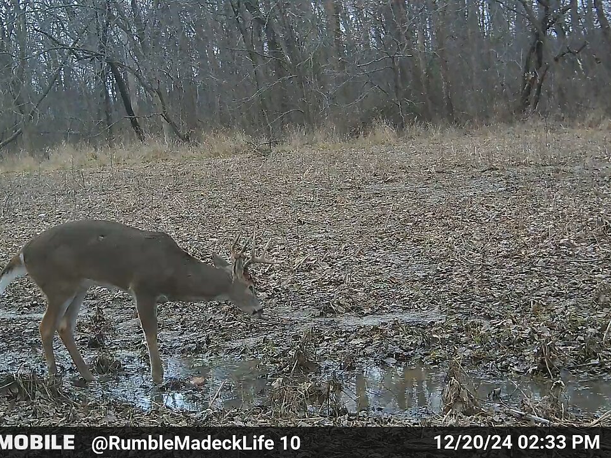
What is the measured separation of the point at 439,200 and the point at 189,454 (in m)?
6.50

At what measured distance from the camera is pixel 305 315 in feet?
20.4

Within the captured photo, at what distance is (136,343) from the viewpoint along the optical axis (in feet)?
19.3

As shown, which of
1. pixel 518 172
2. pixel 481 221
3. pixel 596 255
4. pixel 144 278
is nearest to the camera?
pixel 144 278

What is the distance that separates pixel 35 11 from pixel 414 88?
9328mm

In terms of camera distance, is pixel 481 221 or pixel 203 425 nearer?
pixel 203 425

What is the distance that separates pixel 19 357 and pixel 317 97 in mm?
14805

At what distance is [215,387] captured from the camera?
4955mm

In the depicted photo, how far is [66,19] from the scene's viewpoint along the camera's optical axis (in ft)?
63.7

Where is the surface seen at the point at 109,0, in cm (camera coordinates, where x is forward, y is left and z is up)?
(1913, 480, 561)

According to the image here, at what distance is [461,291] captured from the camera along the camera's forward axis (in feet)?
21.1

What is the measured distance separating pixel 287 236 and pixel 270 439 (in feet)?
15.9

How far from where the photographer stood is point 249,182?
12.1m

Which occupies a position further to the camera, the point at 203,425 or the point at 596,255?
the point at 596,255

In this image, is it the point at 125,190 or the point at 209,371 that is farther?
the point at 125,190

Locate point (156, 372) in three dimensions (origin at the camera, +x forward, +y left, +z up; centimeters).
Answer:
(504, 96, -93)

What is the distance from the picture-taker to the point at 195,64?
20.8 m

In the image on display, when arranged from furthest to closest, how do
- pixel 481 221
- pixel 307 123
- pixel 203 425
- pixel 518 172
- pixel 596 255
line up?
1. pixel 307 123
2. pixel 518 172
3. pixel 481 221
4. pixel 596 255
5. pixel 203 425

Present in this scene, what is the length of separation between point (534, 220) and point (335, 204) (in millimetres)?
2686

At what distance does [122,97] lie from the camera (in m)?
22.0

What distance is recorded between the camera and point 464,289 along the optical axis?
647 cm

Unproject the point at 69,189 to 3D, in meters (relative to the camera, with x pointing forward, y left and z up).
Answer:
(12.68, 3.83, 0.65)

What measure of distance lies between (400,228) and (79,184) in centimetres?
663
